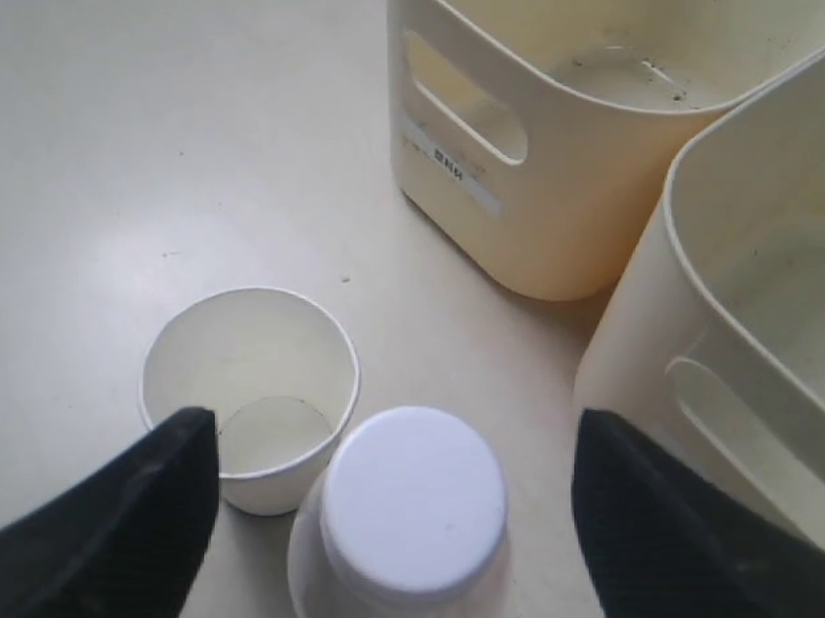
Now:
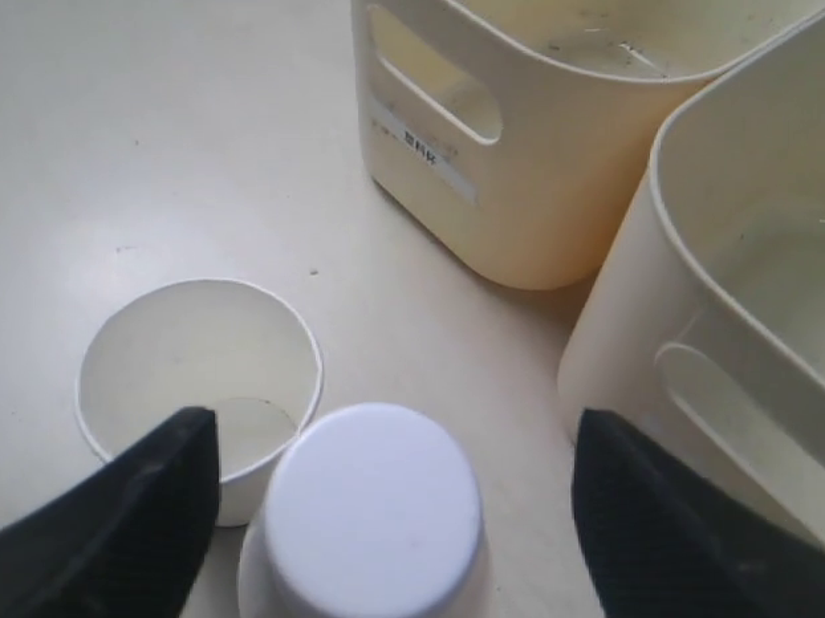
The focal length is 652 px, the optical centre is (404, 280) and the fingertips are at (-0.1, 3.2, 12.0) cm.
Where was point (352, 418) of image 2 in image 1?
[398, 418]
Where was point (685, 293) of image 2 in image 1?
[692, 312]
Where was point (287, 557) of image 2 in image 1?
[342, 535]
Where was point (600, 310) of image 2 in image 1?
[615, 325]
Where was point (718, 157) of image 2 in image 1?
[730, 181]
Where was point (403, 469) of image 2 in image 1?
[440, 463]
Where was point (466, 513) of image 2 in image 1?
[492, 505]
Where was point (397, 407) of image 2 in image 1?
[433, 410]
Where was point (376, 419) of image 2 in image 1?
[416, 420]
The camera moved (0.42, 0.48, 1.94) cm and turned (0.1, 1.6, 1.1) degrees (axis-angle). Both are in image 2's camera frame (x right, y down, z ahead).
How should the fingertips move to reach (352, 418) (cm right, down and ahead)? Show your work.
Same point in image 1: (398, 418)
Lens distortion: small
Corrected for the turn = (398, 418) rotated by (-0.1, -1.6, -1.1) degrees = (382, 420)
Shift in x = 382 - 352 = 30 px
Pixels from centre = 382 - 404 = -22 px
Depth = (focal length · move right - pixels from centre · move ahead) / shift = (652 · 0.42 - (-22) · 1.94) / 30 = (273.84 - (-42.68)) / 30 = 316.52 / 30 = 10.6 cm
Right of the camera = (x - centre x) · depth / focal length = (352 - 404) · 10.6 / 652 = -0.8 cm
Down from the camera = (y - centre y) · depth / focal length = (418 - 280) · 10.6 / 652 = 2.2 cm
Offset = (right, down, depth) - fingertips = (-0.8, 2.2, 10.6) - (-0.1, 3.2, 12.0) = (-0.7, -1.0, -1.4) cm
Between the fingers? maybe
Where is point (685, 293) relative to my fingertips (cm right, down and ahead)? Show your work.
Same point in image 1: (692, 312)
Lens distortion: small
Corrected for the turn = (692, 312) rotated by (-0.1, -1.6, -1.1) degrees = (671, 307)
Shift in x = 671 - 685 = -14 px
Pixels from centre = 671 - 404 = 267 px
Depth = (focal length · move right - pixels from centre · move ahead) / shift = (652 · 0.42 - 267 · 1.94) / (-14) = (273.84 - 517.98) / (-14) = -244.14 / (-14) = 17.4 cm
Right of the camera = (x - centre x) · depth / focal length = (685 - 404) · 17.4 / 652 = 7.5 cm
Down from the camera = (y - centre y) · depth / focal length = (293 - 280) · 17.4 / 652 = 0.3 cm
Offset = (right, down, depth) - fingertips = (7.5, 0.3, 17.4) - (-0.1, 3.2, 12.0) = (7.6, -2.9, 5.4) cm
Between the fingers? no
